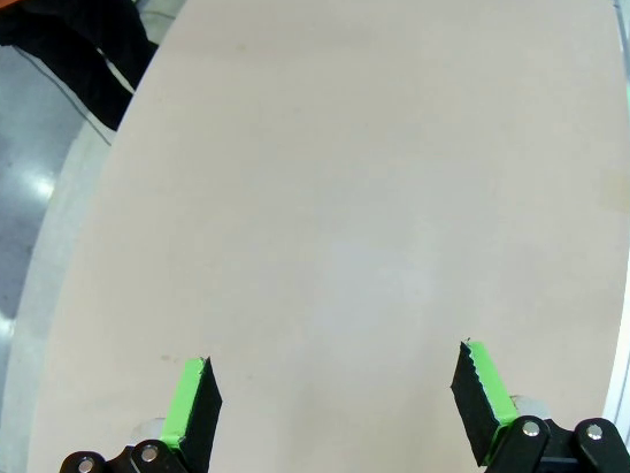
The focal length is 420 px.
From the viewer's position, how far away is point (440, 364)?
34.9 centimetres

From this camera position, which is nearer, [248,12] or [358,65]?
[358,65]

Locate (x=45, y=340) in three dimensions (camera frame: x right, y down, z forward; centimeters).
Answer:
(-108.9, 40.4, 139.9)

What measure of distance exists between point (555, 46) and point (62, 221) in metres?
1.74

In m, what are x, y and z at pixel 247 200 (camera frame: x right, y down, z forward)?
(-0.070, -0.037, 0.427)

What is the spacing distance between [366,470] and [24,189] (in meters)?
1.94

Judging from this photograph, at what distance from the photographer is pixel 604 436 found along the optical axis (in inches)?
2.91

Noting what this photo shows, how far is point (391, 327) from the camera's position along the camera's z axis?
36.6cm

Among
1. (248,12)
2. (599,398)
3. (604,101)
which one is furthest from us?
(248,12)

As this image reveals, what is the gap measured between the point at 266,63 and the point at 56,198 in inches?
59.16

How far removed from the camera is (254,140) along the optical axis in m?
0.45

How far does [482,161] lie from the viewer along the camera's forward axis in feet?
1.29

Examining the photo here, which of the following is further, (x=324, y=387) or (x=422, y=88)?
(x=422, y=88)

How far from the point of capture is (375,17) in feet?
1.53

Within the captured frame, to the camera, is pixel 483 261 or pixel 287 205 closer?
pixel 483 261

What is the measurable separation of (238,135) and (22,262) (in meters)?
1.61

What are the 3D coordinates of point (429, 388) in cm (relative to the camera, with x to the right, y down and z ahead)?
(10.2, 13.4, 34.5)

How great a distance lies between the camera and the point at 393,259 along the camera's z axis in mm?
383

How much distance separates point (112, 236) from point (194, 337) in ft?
0.54

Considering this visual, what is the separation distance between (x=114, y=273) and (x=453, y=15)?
50.8 centimetres

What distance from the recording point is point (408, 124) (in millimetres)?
417

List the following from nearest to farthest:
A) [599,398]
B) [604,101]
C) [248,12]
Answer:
[599,398], [604,101], [248,12]

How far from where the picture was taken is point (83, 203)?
1516mm
